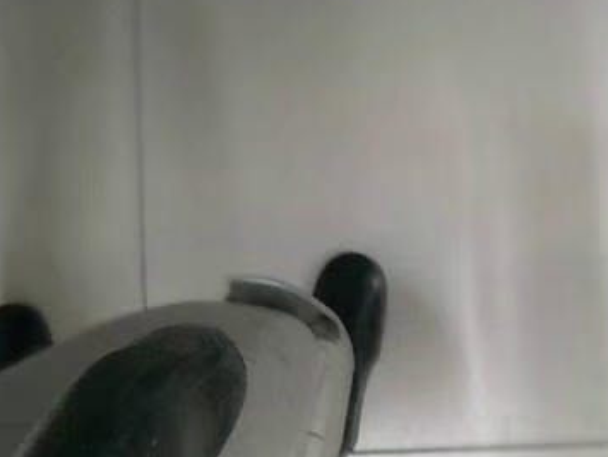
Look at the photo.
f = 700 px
Prompt: Of pixel x=141, y=392 and pixel x=389, y=276, is the latter farther from the camera?
(A) Yes
(B) No
Response: A

Prompt: how far away is pixel x=422, y=380 from the camera in this shot
(A) 29.3 cm
(B) 59.9 cm
Response: B

Prompt: What distance is pixel x=417, y=435 from the camera at?
(A) 58.8 cm
(B) 115.3 cm
Response: A

Prompt: how far away is pixel x=381, y=336 from the camera in this shot
(A) 28.7 cm
(B) 62.0 cm
(C) 289.2 cm
(D) 133.9 cm
Response: B

